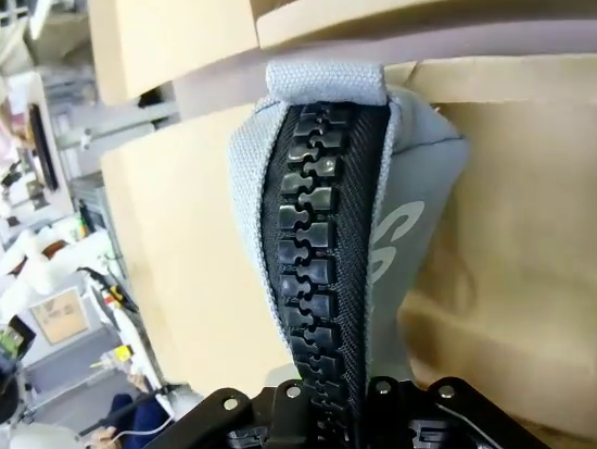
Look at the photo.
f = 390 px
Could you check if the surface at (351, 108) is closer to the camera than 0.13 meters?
yep
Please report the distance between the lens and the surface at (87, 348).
around 4.566 meters
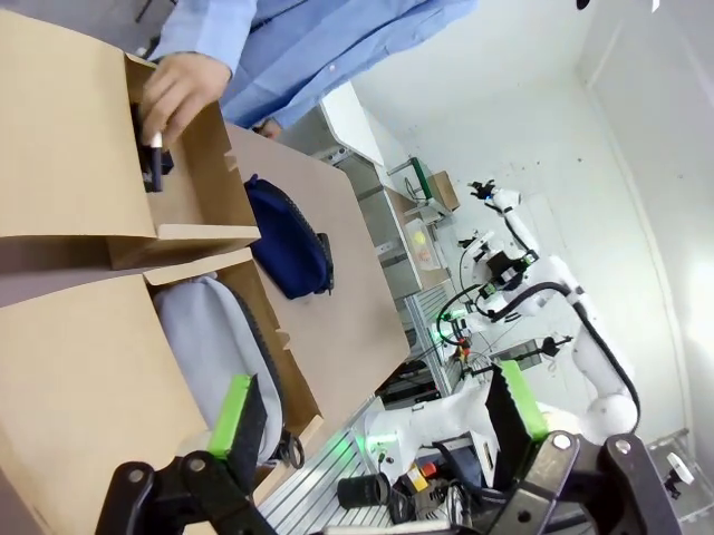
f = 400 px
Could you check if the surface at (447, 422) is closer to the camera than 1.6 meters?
yep
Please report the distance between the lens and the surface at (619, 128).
around 2.745 meters
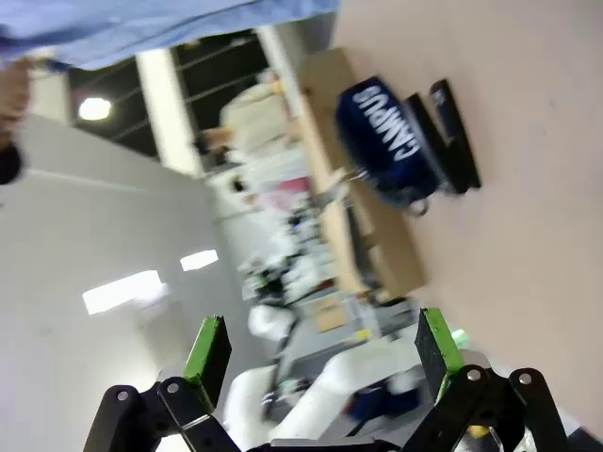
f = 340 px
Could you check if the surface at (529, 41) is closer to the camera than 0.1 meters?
nope
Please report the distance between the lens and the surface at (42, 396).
around 1.361 meters
